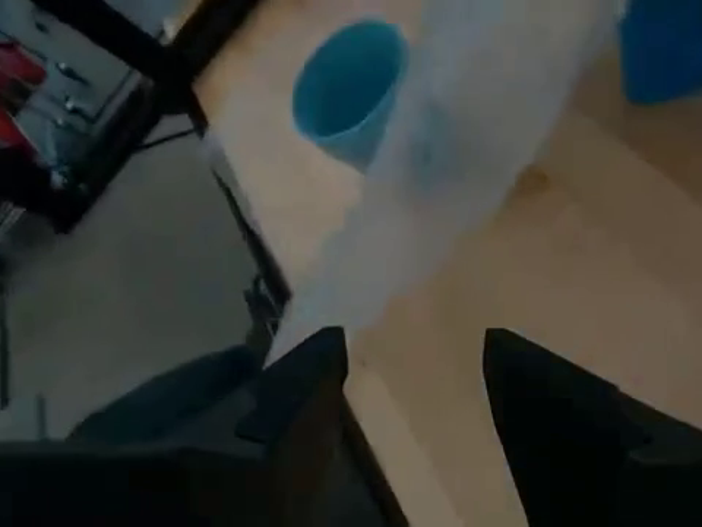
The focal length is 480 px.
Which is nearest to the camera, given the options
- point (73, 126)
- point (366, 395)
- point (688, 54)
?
point (688, 54)

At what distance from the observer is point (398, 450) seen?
1.013 feet

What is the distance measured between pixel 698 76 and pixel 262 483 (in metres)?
0.32

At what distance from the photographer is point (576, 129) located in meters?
0.31

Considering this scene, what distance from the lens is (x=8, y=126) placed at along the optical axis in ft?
7.77

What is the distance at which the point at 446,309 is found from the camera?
0.32 metres

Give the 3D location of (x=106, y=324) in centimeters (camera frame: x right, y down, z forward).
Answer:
(-104.6, 26.0, 204.4)

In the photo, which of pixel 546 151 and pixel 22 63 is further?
pixel 22 63

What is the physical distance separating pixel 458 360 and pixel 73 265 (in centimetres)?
252.6

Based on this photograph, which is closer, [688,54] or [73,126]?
[688,54]

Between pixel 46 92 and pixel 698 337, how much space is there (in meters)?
3.25

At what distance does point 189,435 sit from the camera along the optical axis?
6.1 cm

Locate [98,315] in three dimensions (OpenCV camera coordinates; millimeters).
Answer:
(-1107, 228, 2103)

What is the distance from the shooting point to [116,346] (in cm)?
195.2

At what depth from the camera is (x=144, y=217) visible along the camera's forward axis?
213.2cm

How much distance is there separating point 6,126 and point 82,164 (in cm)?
220.4

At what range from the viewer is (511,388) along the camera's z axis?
8.8 cm
